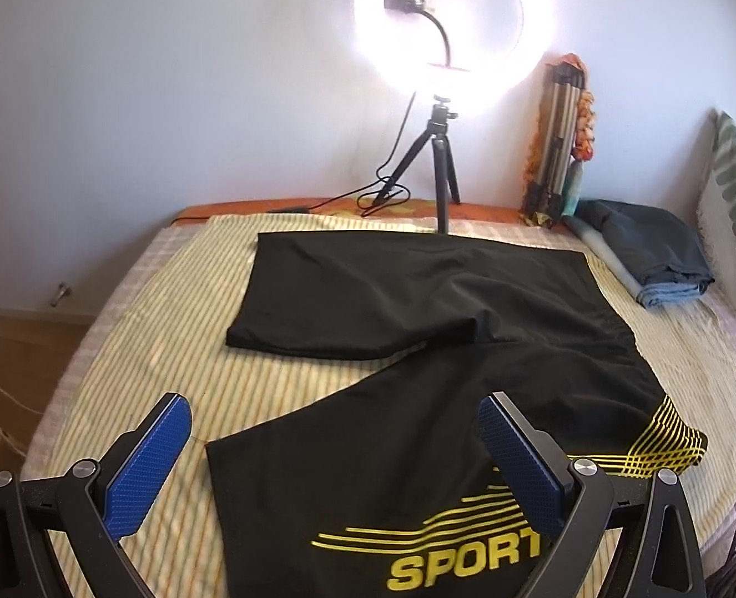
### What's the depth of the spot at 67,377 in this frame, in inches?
10.2 inches

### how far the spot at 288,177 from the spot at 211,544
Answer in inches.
21.2 inches

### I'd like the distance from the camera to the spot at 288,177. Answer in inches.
21.8 inches

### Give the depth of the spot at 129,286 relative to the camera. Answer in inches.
14.8 inches

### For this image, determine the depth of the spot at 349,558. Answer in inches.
6.7 inches

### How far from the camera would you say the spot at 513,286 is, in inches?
14.1 inches

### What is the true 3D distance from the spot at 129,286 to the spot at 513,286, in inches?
18.8 inches

